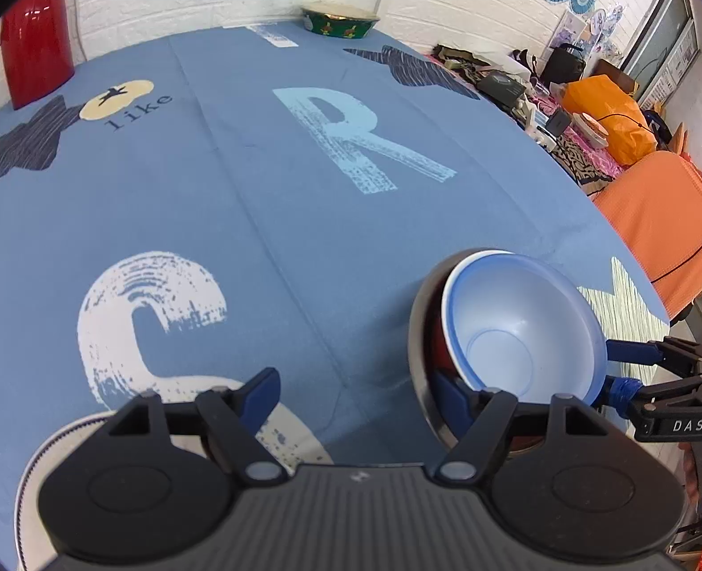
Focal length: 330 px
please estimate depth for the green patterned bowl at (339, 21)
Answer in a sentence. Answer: It's about 47.1 cm away.
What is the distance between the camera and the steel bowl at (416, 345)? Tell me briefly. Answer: About 14.7 cm.
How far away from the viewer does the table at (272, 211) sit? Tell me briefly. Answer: 23.4 cm.
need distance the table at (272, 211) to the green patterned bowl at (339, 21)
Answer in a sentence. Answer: My estimate is 49.7 cm.
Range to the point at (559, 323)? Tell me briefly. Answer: Looks like 16.5 cm.
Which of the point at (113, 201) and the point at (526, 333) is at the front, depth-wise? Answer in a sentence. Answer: Pretty sure it's the point at (526, 333).
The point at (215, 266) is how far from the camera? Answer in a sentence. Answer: Its depth is about 20.1 cm.
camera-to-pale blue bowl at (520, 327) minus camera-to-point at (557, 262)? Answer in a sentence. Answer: My estimate is -10.3 cm.
